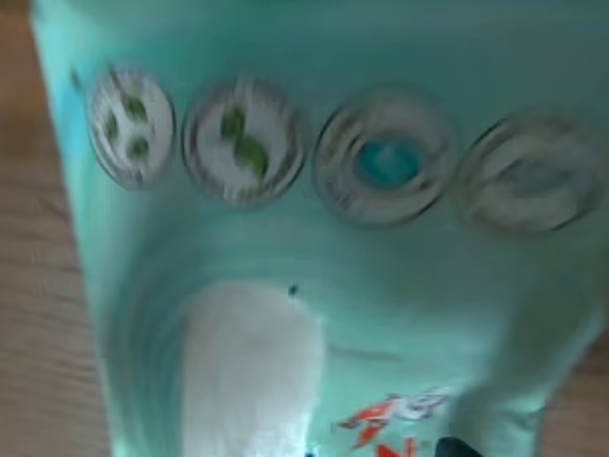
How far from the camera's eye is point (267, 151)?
9.5 centimetres

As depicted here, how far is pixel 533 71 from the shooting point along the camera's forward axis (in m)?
0.091

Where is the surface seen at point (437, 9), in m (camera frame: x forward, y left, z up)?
(0.089, -0.017, 0.028)

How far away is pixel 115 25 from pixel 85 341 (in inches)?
2.25

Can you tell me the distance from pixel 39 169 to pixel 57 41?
0.022 meters

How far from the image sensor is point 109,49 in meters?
0.092

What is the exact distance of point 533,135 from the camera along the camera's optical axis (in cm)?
9.4

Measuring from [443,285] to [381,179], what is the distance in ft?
0.062

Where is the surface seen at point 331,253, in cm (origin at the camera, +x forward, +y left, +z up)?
(9.9, -0.4, -0.4)

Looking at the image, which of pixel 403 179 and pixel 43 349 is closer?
pixel 403 179

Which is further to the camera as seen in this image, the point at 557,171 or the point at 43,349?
the point at 43,349

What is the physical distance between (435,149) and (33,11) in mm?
62

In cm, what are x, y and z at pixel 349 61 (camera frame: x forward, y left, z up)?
(9.1, -0.6, 2.3)

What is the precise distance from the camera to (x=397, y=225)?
9.8cm

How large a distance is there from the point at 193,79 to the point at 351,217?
0.030 meters

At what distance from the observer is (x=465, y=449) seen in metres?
0.092

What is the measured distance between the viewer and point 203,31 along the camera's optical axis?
9.0 centimetres

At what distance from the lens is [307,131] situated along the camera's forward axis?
0.308 ft

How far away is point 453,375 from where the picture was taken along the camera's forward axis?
10.4 cm

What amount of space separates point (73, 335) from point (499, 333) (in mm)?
74
